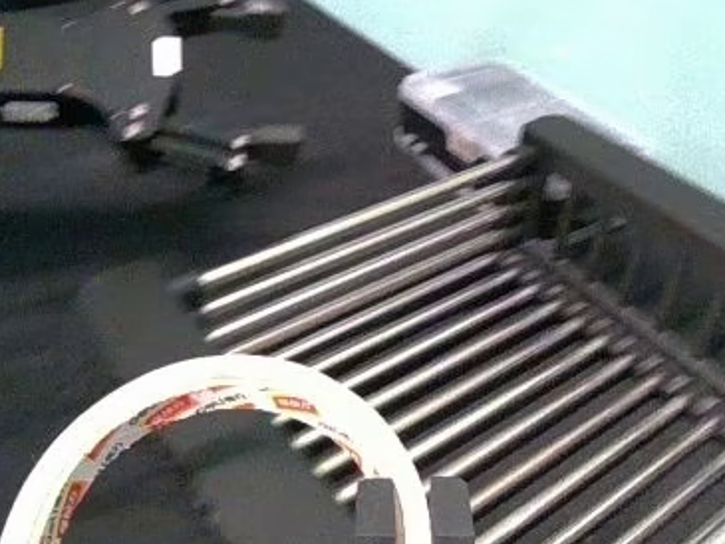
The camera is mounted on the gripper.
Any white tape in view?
yes

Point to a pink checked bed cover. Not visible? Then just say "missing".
missing

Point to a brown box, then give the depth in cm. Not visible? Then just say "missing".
missing

